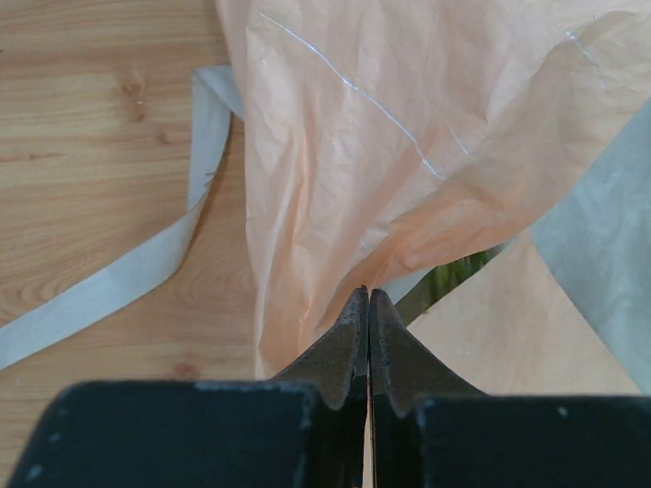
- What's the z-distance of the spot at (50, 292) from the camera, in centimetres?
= 27.8
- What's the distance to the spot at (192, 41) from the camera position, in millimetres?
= 288
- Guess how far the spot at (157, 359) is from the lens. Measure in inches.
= 10.7
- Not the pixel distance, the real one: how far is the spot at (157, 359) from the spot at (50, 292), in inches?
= 2.9
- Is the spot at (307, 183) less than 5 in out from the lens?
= No
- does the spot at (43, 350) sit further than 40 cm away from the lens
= No
